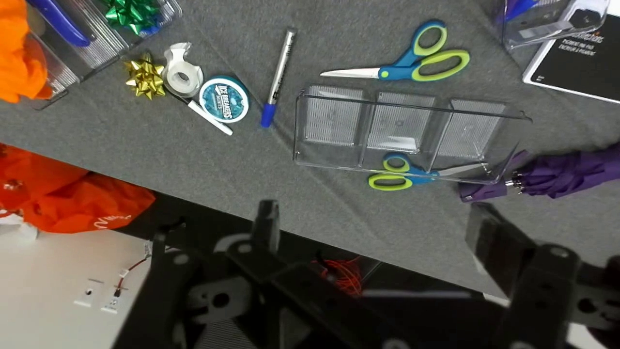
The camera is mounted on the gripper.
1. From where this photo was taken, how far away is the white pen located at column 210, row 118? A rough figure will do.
roughly 24 inches
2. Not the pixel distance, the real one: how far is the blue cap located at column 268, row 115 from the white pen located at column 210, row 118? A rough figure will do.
roughly 4 inches
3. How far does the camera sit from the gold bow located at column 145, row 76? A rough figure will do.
roughly 22 inches
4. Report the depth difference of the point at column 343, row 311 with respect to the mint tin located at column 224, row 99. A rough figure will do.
roughly -19 inches
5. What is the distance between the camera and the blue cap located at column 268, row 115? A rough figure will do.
roughly 23 inches
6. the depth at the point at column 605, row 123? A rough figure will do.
roughly 22 inches
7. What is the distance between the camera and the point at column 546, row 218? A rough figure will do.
roughly 27 inches
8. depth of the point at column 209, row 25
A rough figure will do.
roughly 20 inches
